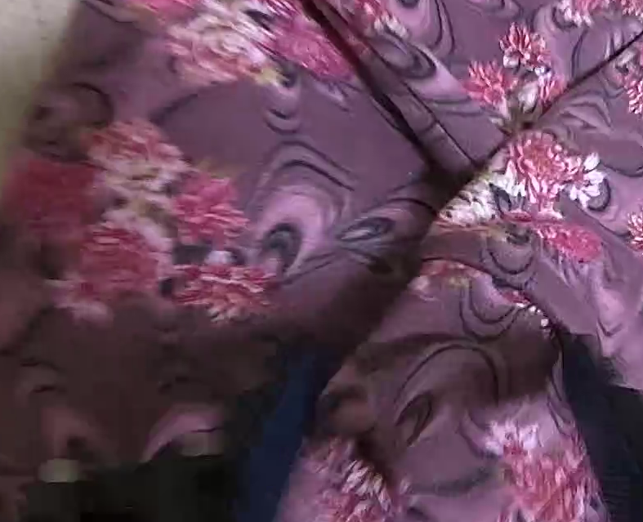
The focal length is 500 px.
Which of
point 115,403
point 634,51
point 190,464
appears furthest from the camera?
point 634,51

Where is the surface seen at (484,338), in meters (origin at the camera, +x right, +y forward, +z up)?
(0.038, 0.115, -0.019)

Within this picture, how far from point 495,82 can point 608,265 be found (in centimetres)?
6.6

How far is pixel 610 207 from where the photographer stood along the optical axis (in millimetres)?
137

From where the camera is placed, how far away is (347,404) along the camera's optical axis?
112mm

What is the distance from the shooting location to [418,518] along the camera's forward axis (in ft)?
0.36

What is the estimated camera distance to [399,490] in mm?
110

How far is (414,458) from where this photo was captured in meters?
0.11

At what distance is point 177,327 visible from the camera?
0.12m

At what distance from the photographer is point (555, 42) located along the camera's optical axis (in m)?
0.15

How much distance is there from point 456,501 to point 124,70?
0.14 metres

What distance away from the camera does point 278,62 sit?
0.426ft

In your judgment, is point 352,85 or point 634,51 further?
point 634,51

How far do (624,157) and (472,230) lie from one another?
70 mm

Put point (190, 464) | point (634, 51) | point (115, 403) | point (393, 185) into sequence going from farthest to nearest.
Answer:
point (634, 51)
point (393, 185)
point (115, 403)
point (190, 464)

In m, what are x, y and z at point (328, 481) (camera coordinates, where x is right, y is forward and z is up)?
(0.000, 0.109, -0.051)

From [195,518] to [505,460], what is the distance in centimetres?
8.1

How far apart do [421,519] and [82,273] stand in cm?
9.9

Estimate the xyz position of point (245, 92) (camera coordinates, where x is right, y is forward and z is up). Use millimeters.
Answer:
(-21, 127, 43)

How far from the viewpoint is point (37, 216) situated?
109 mm

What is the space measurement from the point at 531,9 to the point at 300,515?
0.17 metres

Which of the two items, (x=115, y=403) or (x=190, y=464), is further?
(x=115, y=403)
